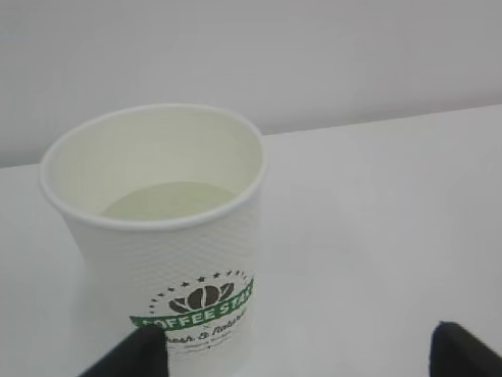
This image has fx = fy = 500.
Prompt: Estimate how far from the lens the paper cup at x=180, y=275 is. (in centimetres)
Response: Approx. 18.1 cm.

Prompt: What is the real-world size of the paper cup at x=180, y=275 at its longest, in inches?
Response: Approx. 4.5 in.

